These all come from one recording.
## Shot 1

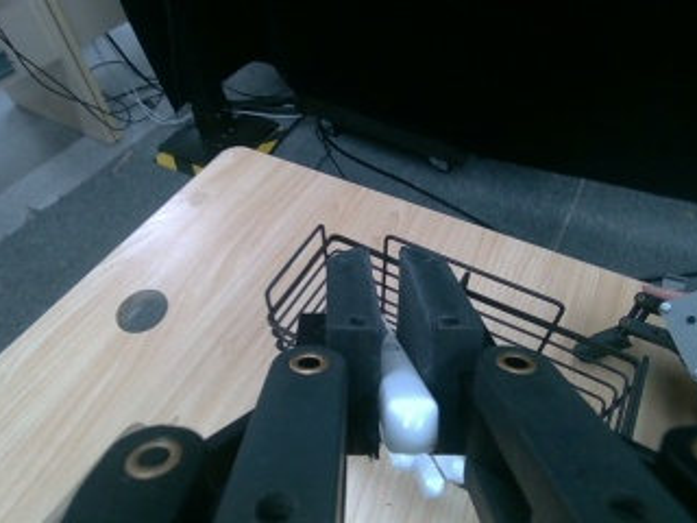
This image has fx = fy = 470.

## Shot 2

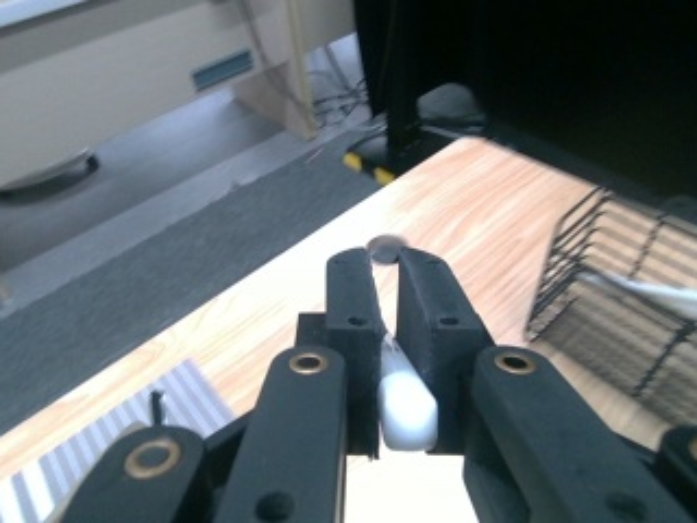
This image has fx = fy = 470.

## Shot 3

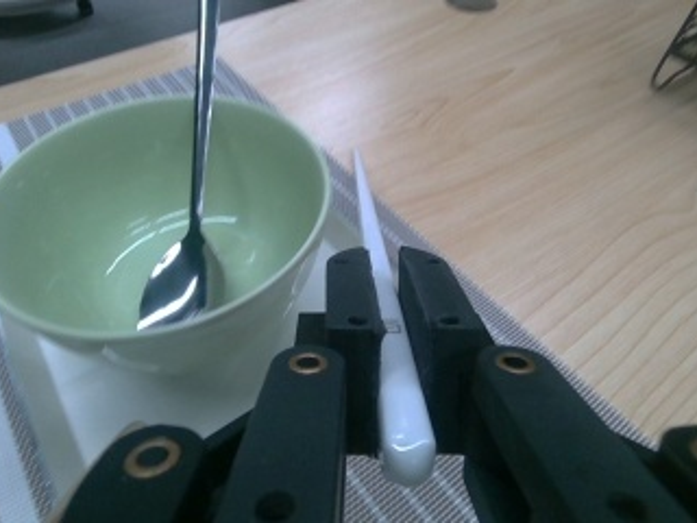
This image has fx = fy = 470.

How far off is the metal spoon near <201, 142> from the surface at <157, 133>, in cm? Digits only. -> 2
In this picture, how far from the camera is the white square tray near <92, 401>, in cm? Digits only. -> 18
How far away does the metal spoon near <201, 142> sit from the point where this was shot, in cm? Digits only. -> 20
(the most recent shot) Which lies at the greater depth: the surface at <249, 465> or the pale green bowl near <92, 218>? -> pale green bowl near <92, 218>
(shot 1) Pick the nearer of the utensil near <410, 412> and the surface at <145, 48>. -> utensil near <410, 412>
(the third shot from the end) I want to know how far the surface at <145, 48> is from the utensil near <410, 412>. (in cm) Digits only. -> 147
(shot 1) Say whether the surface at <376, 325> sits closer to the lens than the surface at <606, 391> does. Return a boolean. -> True
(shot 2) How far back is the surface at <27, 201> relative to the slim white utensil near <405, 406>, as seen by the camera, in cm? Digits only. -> 165
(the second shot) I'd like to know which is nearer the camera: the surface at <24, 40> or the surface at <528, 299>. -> surface at <528, 299>
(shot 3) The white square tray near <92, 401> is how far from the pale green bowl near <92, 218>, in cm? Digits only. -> 8
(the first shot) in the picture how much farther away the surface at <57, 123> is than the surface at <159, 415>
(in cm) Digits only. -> 133
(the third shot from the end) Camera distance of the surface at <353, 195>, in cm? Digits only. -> 54
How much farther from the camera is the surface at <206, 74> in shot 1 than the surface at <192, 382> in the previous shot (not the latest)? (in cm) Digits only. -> 94
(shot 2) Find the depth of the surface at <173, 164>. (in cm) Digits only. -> 181
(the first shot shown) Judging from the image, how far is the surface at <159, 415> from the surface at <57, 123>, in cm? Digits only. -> 174
